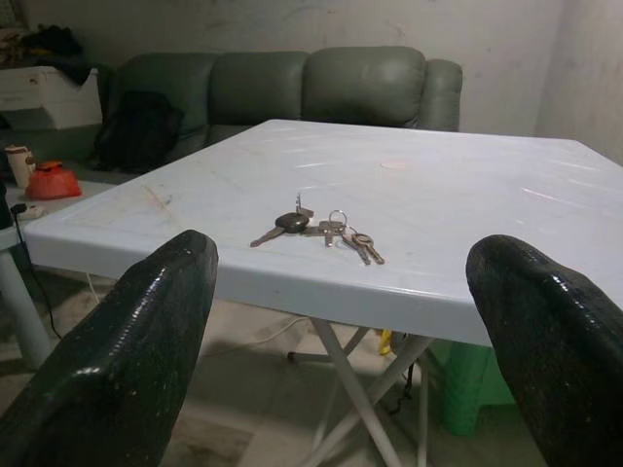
Input: How much farther from the viewer is pixel (463,442) than pixel (485,149)? Measure in mm.
Output: 126 millimetres
Input: what is distance of pixel (429,263) to the camera
Measure in mm.
Output: 352 millimetres
Input: What's the 3D distance pixel (391,346) to pixel (480,391)? Measure in mm.
Output: 357 millimetres
Input: What's the distance to pixel (572,206) from the camera position? Measure in mm.
Output: 487 millimetres
Input: Which is farther from the spot the photo was taken from, pixel (391,346) or pixel (480,391)?
Output: Pixel (391,346)
Input: How far away does pixel (282,237) sit from the point where this was shot? Measure in mm.
Output: 403 millimetres
Input: Next, the distance between pixel (429,263) and pixel (463,442). Measure in mm.
Output: 805 millimetres
